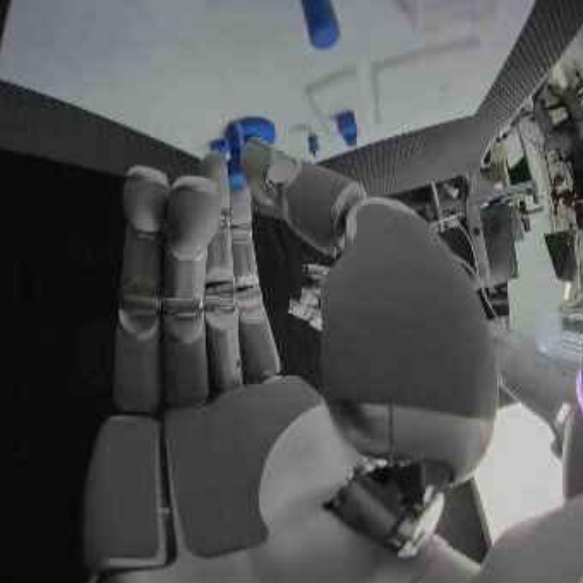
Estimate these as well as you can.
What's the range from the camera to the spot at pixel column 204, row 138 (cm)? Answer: 22.2 cm
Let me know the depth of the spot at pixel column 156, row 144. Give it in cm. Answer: 21.2 cm
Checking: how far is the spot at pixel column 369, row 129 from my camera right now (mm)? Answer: 271 mm
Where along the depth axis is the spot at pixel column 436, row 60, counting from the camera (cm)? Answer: 14.3 cm
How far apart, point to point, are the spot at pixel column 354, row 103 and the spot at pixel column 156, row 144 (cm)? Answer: 23.0 cm
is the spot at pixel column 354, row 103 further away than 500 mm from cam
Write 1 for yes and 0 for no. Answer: 0
